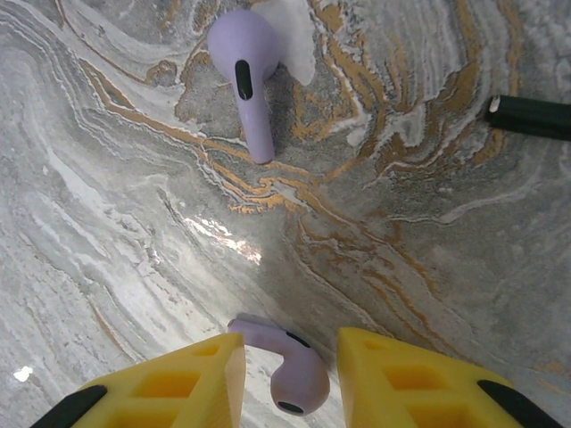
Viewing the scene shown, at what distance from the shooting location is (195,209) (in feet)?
0.324

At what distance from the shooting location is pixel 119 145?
0.102 m

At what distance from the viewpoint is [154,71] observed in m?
0.092

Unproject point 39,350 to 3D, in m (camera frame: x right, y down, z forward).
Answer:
(-0.100, 0.056, 0.140)

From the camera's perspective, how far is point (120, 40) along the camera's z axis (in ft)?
0.307

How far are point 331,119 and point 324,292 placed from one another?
44 mm

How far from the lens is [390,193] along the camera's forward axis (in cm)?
8.1

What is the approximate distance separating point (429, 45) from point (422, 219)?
3.7 cm

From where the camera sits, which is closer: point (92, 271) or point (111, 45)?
point (111, 45)

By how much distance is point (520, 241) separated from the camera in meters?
0.074

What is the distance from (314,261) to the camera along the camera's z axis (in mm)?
91

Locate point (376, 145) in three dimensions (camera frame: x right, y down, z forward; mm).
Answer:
(20, -16, 79)

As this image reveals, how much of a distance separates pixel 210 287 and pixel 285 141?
0.049 metres

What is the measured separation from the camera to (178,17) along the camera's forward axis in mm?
87

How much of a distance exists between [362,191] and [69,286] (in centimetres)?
11.0

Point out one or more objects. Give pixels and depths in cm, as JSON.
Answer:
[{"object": "lavender earbud", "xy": [299, 379], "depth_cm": 8.9}, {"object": "thin black rod", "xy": [531, 117], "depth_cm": 6.5}]

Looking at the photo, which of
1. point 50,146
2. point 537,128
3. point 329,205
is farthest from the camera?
point 50,146

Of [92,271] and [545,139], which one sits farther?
[92,271]
